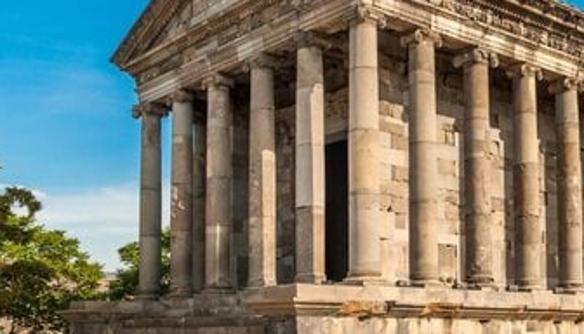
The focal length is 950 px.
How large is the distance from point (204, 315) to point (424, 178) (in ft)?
21.9

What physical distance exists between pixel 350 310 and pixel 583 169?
13.8 meters

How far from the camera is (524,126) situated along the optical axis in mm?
24128

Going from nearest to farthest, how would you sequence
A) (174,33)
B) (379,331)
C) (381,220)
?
(379,331) < (381,220) < (174,33)

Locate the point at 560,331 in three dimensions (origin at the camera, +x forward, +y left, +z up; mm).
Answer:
(23355, -6639, -4057)

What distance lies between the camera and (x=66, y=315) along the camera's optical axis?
26.4 m

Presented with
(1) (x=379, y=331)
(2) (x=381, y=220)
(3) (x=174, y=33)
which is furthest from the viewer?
(3) (x=174, y=33)

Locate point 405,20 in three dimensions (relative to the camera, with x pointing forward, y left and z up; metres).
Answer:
(21.13, -2.56, 3.30)

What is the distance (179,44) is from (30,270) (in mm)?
9124

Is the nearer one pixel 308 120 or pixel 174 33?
pixel 308 120

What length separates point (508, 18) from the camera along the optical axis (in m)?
24.0

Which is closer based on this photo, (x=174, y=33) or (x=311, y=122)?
(x=311, y=122)

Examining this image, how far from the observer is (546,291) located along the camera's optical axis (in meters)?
23.4

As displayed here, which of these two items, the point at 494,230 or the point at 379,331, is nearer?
the point at 379,331

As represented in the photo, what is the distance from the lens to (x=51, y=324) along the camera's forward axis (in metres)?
31.8

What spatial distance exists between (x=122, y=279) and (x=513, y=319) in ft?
59.6

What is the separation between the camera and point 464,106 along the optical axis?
23.2 metres

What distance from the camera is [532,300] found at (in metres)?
22.4

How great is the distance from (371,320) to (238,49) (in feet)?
28.4

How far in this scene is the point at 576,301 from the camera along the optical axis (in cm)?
2402

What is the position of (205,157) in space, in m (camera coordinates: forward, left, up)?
(27.61, 2.50, 0.28)

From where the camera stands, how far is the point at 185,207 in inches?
1073

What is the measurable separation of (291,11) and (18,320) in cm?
1524
